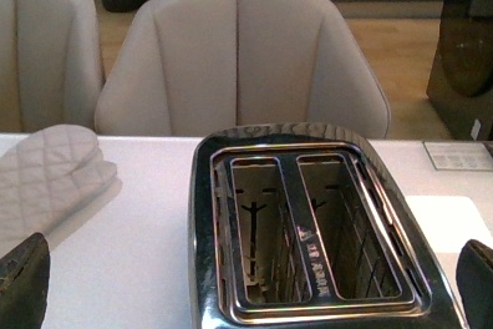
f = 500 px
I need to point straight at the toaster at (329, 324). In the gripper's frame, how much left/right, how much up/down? right by 5.6 cm, then down by 15.2 cm
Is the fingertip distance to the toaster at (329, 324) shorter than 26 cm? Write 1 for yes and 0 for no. 1
